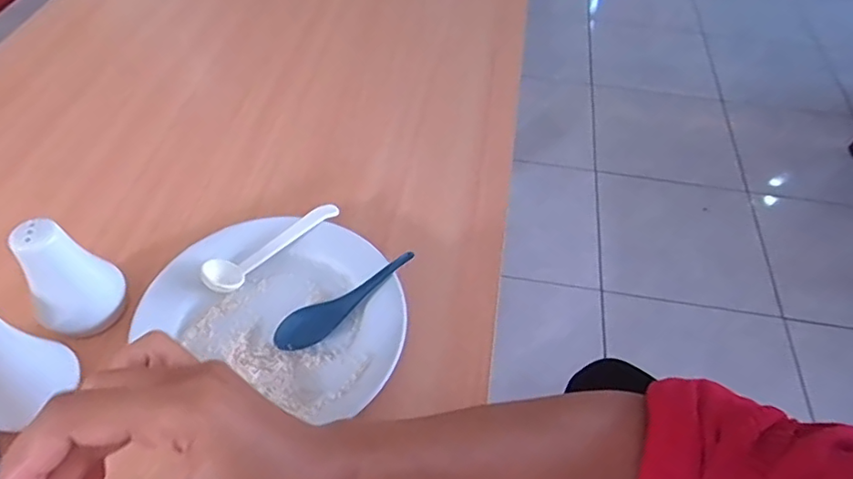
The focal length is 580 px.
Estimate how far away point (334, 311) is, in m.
0.36
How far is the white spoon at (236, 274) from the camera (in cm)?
39.3
